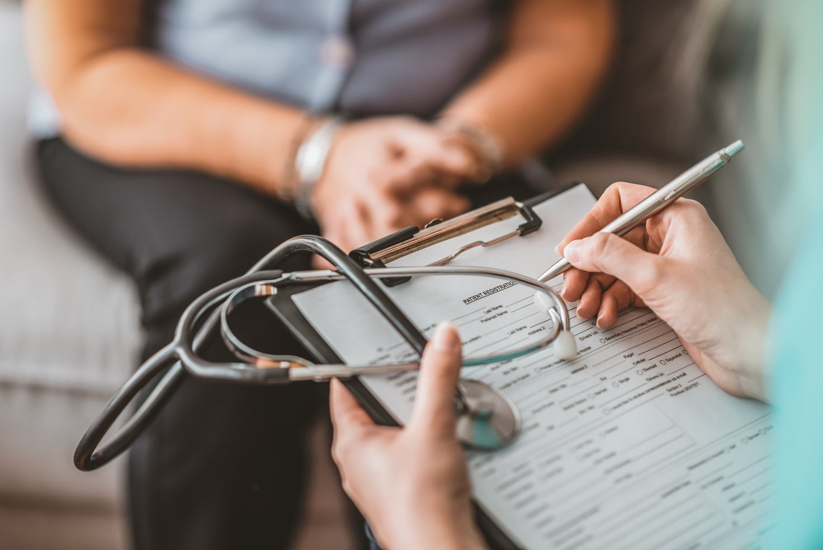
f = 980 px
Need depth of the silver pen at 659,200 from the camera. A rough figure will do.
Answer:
Approximately 594 mm
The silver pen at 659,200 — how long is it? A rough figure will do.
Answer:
Approximately 149 mm
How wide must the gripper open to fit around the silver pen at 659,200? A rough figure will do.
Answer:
Approximately 11 mm
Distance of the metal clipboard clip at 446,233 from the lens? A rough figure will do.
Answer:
Approximately 615 mm
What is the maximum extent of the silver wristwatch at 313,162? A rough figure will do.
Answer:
Approximately 91 mm
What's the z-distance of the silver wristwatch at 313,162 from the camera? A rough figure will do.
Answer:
Approximately 894 mm
